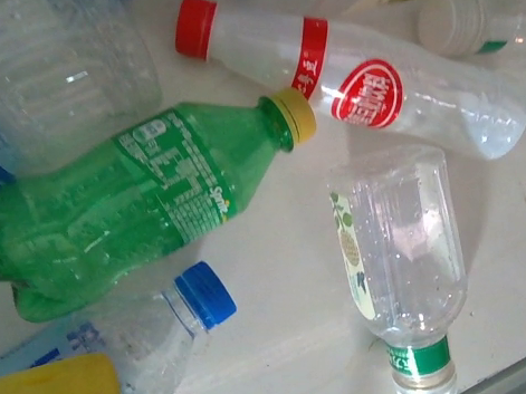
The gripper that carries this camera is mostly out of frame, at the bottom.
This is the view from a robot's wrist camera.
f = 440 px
The depth of the green bottle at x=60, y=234 is 17.6 centimetres.
The horizontal offset in the image from the tool tip to the green bottle is 11.0 centimetres left.
